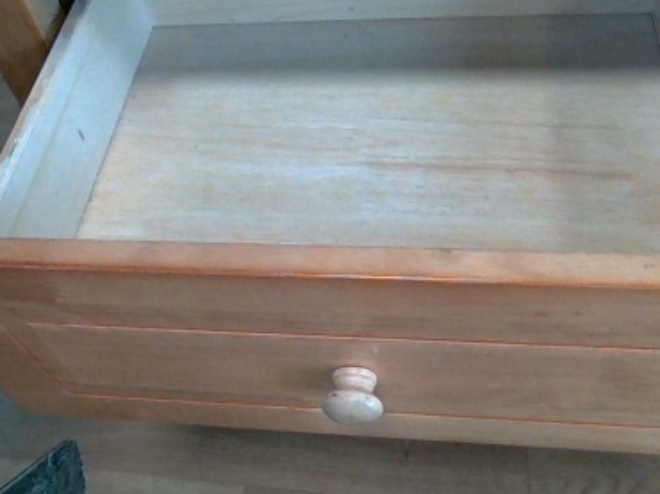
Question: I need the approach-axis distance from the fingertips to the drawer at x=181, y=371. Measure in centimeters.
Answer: 18.0 centimeters

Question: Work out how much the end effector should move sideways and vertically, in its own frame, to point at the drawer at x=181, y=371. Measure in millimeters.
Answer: Left: 63 millimeters, then down: 115 millimeters

